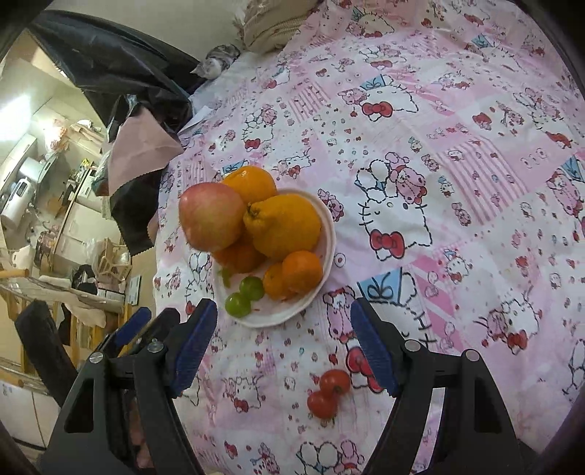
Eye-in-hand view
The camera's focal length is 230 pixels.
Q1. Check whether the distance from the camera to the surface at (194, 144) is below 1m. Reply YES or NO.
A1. YES

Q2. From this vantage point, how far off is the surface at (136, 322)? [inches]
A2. 8.2in

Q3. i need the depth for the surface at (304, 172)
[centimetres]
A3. 33.3cm

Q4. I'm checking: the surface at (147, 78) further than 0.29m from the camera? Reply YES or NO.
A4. YES

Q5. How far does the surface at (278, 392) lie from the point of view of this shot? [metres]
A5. 0.234m

